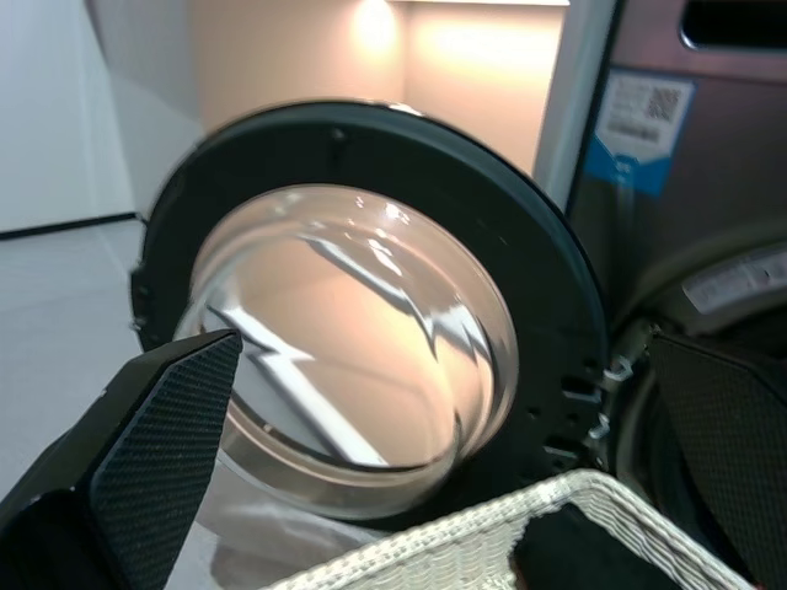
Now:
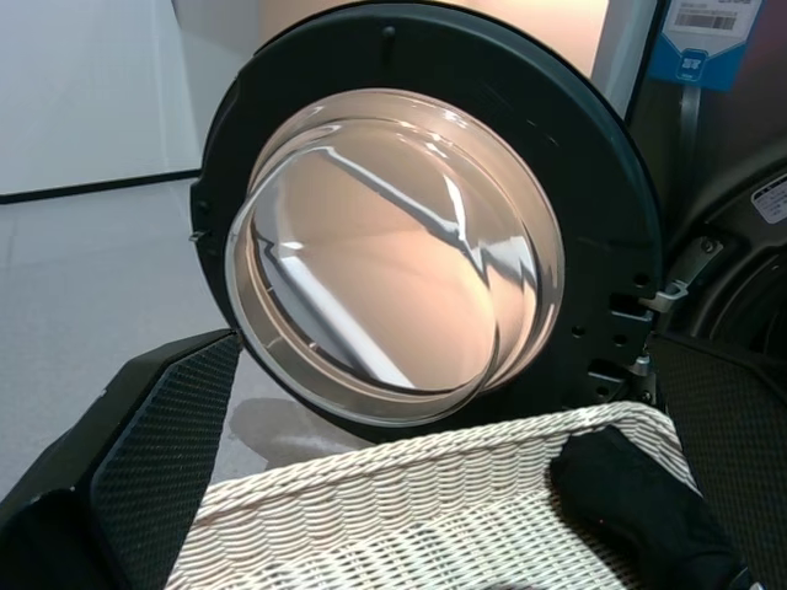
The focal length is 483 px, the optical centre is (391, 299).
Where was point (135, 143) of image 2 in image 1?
[60, 188]
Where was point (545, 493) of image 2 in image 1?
[511, 577]
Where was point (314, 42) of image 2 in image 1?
[261, 140]
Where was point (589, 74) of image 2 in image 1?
[531, 169]
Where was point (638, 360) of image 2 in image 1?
[590, 433]
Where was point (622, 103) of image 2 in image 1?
[563, 195]
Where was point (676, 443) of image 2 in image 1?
[631, 508]
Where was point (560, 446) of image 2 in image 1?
[522, 528]
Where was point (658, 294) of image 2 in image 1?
[605, 374]
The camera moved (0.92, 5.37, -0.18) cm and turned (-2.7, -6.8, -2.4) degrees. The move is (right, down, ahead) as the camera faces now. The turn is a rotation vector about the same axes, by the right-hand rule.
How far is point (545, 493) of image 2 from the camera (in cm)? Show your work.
In image 1: (511, 577)
Lens distortion: small
With the camera's turn undone = (511, 577) rotated by (2.7, 6.8, 2.4) degrees = (558, 563)
Shift in y = 563 - 493 = 70 px
Pixels from centre = 563 - 299 = 264 px
Depth = (focal length × move down - pixels from centre × move ahead) / shift = (483 × 5.37 - 264 × (-0.18)) / 70 = (2593.71 - (-47.52)) / 70 = 2641.23 / 70 = 37.7 cm
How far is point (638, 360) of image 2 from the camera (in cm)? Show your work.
In image 1: (590, 433)
Lens distortion: small
With the camera's turn undone = (590, 433) rotated by (2.7, 6.8, 2.4) degrees = (652, 426)
Shift in y = 426 - 360 = 66 px
Pixels from centre = 426 - 299 = 127 px
Depth = (focal length × move down - pixels from centre × move ahead) / shift = (483 × 5.37 - 127 × (-0.18)) / 66 = (2593.71 - (-22.86)) / 66 = 2616.57 / 66 = 39.6 cm
